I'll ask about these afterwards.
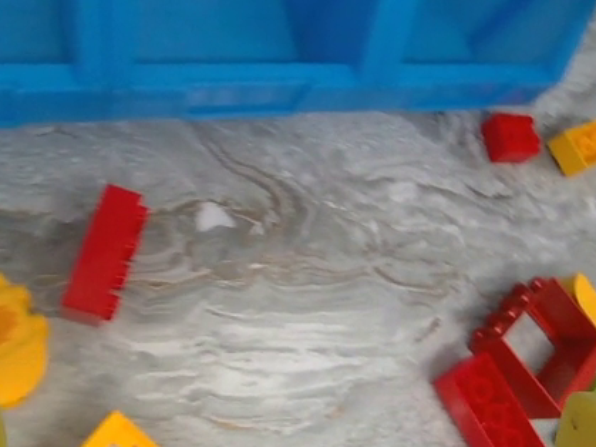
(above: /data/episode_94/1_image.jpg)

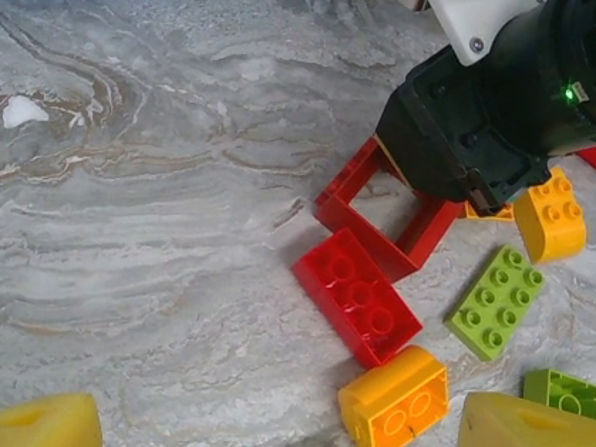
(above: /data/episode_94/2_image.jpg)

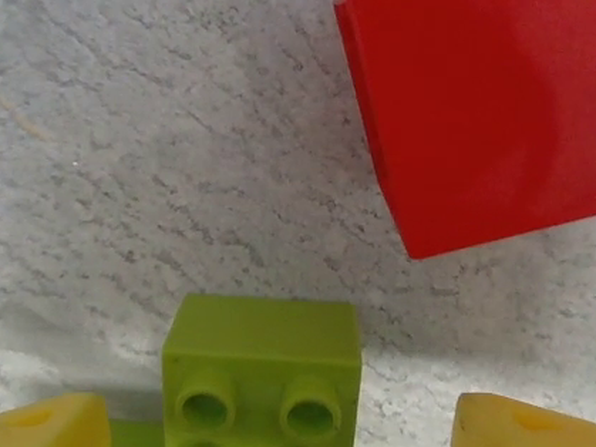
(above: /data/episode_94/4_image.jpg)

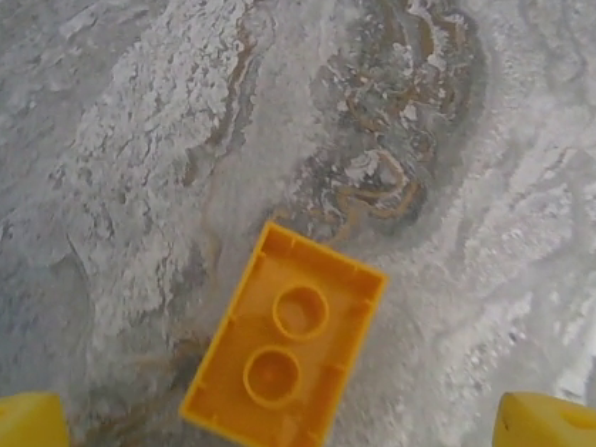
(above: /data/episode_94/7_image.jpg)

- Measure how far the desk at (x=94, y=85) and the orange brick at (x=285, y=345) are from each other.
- 9.3 centimetres
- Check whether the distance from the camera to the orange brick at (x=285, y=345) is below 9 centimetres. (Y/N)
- N
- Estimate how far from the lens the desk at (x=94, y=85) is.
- 15.9 centimetres
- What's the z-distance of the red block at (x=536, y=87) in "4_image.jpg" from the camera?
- 5.8 centimetres
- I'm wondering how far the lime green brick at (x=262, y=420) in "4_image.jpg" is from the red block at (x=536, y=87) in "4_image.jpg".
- 6.4 centimetres
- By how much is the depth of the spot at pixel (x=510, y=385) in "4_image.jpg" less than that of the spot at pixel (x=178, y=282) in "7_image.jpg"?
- 3.9 centimetres
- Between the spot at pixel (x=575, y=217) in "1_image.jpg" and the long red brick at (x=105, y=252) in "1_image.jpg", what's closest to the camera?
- the long red brick at (x=105, y=252) in "1_image.jpg"
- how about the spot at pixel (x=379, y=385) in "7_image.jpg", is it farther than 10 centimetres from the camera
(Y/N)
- Y
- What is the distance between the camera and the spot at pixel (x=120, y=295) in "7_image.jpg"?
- 14.6 centimetres
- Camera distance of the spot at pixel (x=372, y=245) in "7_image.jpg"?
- 15.8 centimetres
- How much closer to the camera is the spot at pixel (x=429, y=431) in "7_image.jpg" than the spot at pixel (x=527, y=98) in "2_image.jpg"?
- 5.4 centimetres
